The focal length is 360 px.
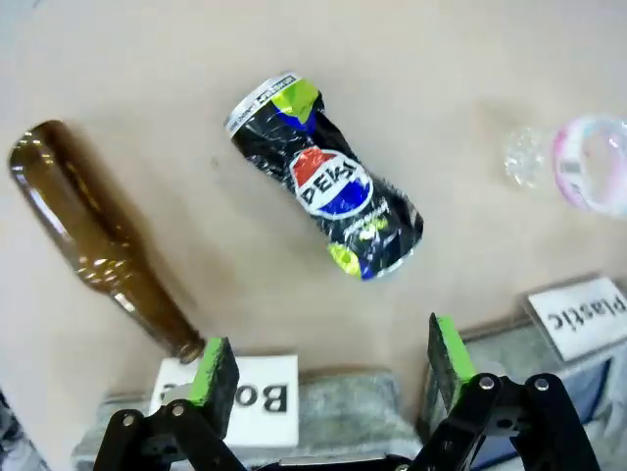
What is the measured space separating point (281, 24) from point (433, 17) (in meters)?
0.11

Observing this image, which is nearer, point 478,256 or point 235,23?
point 235,23

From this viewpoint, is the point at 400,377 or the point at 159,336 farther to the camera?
the point at 400,377

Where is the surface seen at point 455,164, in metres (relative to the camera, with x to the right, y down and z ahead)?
(0.105, -0.057, 0.246)

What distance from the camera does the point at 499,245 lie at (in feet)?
0.87

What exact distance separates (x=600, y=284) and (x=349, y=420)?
0.915ft

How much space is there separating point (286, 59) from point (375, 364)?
245 mm

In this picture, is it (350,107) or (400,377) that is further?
(400,377)

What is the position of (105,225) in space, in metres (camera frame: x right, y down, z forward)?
(-0.132, -0.010, 0.198)

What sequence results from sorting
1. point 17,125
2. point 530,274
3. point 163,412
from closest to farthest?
point 163,412 < point 17,125 < point 530,274

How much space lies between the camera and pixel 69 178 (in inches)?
7.27

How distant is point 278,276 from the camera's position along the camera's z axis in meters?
0.26

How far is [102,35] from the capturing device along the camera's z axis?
200 mm

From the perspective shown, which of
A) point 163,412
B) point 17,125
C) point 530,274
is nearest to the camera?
point 163,412

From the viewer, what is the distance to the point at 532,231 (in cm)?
26.5

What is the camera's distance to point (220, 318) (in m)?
0.26

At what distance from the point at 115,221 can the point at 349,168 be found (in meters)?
0.15

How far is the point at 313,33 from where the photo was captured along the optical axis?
21.6cm

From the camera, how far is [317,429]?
22.1 cm

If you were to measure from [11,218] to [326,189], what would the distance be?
267 millimetres

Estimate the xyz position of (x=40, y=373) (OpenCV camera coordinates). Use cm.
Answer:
(-27.3, 13.3, 26.3)

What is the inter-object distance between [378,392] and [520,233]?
0.17 m

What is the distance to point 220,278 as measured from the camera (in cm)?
25.3
